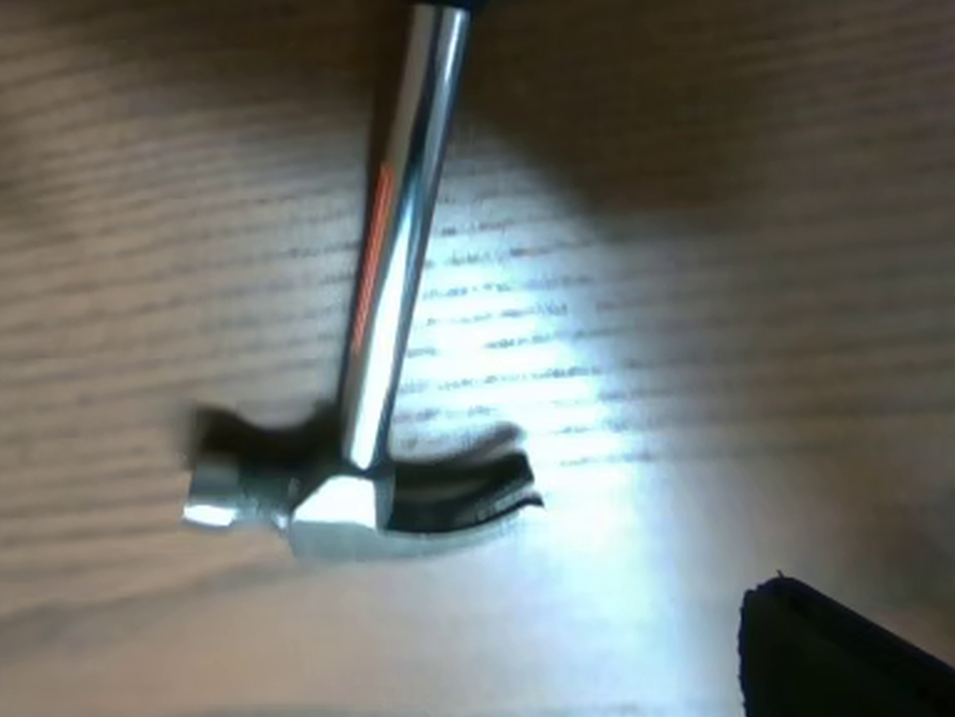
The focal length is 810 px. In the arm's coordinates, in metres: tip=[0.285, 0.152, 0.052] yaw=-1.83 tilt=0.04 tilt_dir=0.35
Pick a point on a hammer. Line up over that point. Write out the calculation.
Hammer: at (309, 479)
Where the gripper would land: (364, 388)
Offset right in the image ≈ -0.010 m
Offset up in the image ≈ -0.020 m
Image right, in the arm's axes = (cos(yaw), sin(yaw)) = (cos(-1.83), sin(-1.83)) = (-0.256, -0.967)
Image up, in the arm's axes = (-sin(yaw), cos(yaw)) = (0.967, -0.256)
Move = offset right × image right + offset up × image up = -0.010 × (-0.256, -0.967) + (-0.020) × (0.967, -0.256) = (-0.017, 0.015) m
Goal = tip + move = (0.285, 0.152) + (-0.017, 0.015) = (0.268, 0.167) m
Length of the move = √((-0.017)² + 0.015²) = 0.023 m
Lined up to begin with (within 0.02 m)? 0.023 ≥ 0.02, so no
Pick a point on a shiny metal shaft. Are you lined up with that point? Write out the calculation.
Shiny metal shaft: at (436, 46)
Where the gripper would land: (364, 388)
Offset right in the image ≈ 0.009 m
Offset up in the image ≈ 0.058 m
Image right, in the arm's axes = (cos(yaw), sin(yaw)) = (cos(-1.83), sin(-1.83)) = (-0.256, -0.967)
Image up, in the arm's axes = (-sin(yaw), cos(yaw)) = (0.967, -0.256)
Move = offset right × image right + offset up × image up = 0.009 × (-0.256, -0.967) + 0.058 × (0.967, -0.256) = (0.054, -0.024) m
Goal = tip + move = (0.285, 0.152) + (0.054, -0.024) = (0.339, 0.128) m
Length of the move = √(0.054² + (-0.024)²) = 0.059 m
Lined up (within 0.02 m)? 0.059 ≥ 0.02, so no
